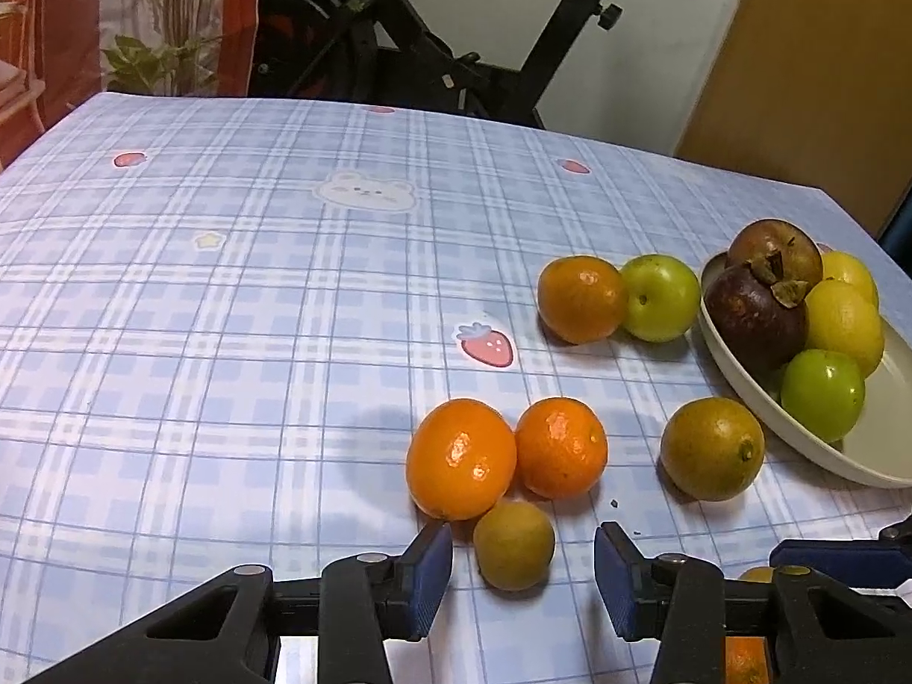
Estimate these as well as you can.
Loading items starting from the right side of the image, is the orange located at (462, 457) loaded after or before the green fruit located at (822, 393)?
After
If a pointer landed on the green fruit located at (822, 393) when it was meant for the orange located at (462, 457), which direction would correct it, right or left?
Left
